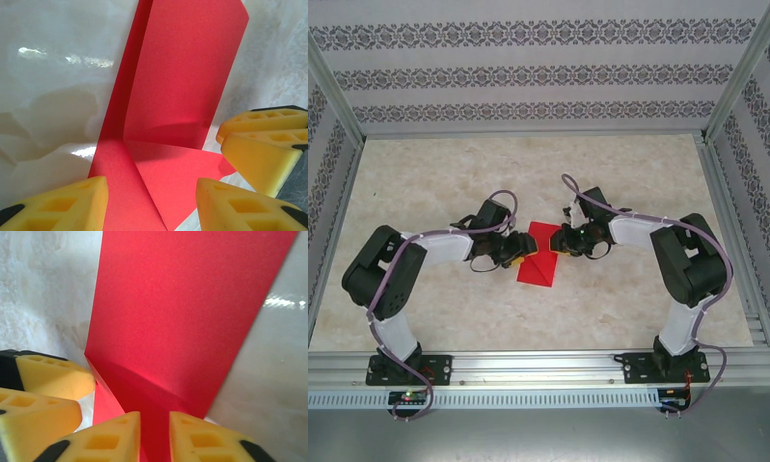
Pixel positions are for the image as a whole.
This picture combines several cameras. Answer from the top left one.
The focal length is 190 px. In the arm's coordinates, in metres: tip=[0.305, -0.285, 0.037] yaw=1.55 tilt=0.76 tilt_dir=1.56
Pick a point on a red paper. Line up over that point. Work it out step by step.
Red paper: at (183, 81)
Going straight down, the gripper lands at: (127, 166)
Error right in the image ~ 0.045 m
Error up in the image ~ 0.040 m
Image right, in the arm's axes = (cos(yaw), sin(yaw)) = (cos(1.55), sin(1.55)) = (0.021, 1.000)
Image up, in the arm's axes = (-sin(yaw), cos(yaw)) = (-1.000, 0.021)
Move = error right * image right + error up * image up = 0.045 * (0.021, 1.000) + 0.040 * (-1.000, 0.021) = (-0.039, 0.046) m
Target = tip + move = (0.305, -0.285) + (-0.039, 0.046) = (0.266, -0.239) m
Length of the move = sqrt((-0.039)**2 + 0.046**2) = 0.060 m
Lined up already (within 0.02 m)? 0.060 >= 0.02, so no
